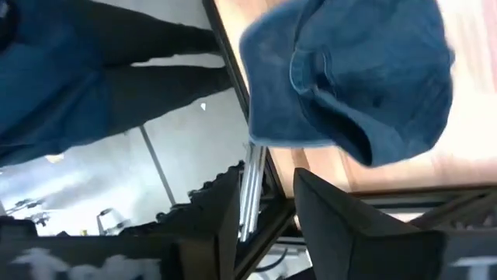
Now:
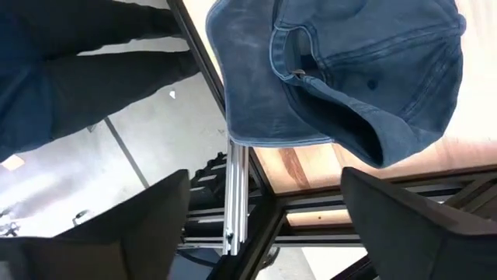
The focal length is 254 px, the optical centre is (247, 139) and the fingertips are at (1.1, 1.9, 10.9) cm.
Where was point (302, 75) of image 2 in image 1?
[315, 89]
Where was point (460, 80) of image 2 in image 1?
[450, 103]
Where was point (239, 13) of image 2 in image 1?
[268, 36]
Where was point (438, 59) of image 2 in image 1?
[432, 83]
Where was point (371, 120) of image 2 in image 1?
[365, 127]
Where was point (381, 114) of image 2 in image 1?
[375, 124]
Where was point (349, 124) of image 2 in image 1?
[348, 130]
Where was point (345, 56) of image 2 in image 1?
[353, 76]
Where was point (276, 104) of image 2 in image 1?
[291, 113]
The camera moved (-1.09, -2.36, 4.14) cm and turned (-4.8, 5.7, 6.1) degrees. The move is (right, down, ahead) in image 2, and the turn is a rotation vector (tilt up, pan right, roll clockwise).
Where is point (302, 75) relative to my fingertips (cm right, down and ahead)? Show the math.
Same point in image 1: (315, 89)
Lens distortion: small
Without the rotation = (315, 89) rotated by (4.8, -5.7, -6.1) degrees = (283, 62)
Shift in x = 283 - 302 = -19 px
Pixels from centre = 283 - 247 = 36 px
Depth = (focal length * move right - pixels from centre * move ahead) / shift = (254 * (-1.09) - 36 * 4.14) / (-19) = (-276.86 - 149.04) / (-19) = -425.9 / (-19) = 22.4 cm
Right of the camera = (x - centre x) * depth / focal length = (302 - 247) * 22.4 / 254 = 4.9 cm
Down from the camera = (y - centre y) * depth / focal length = (75 - 139) * 22.4 / 254 = -5.6 cm
Offset = (right, down, depth) - fingertips = (4.9, -5.6, 22.4) - (1.1, 1.9, 10.9) = (3.8, -7.5, 11.5) cm
Is that point where the fingertips would close? no
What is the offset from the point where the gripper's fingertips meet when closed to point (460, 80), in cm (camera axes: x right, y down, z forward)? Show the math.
Same point in image 1: (450, 103)
Lens distortion: small
Without the rotation = (450, 103) rotated by (4.8, -5.7, -6.1) degrees = (409, 65)
Shift in x = 409 - 460 = -51 px
Pixels from centre = 409 - 247 = 162 px
Depth = (focal length * move right - pixels from centre * move ahead) / shift = (254 * (-1.09) - 162 * 4.14) / (-51) = (-276.86 - 670.68) / (-51) = -947.54 / (-51) = 18.6 cm
Right of the camera ~ 15.9 cm
Down from the camera ~ -4.3 cm
Offset = (right, down, depth) - fingertips = (15.9, -4.3, 18.6) - (1.1, 1.9, 10.9) = (14.8, -6.2, 7.7) cm
Is that point where the fingertips would close? no
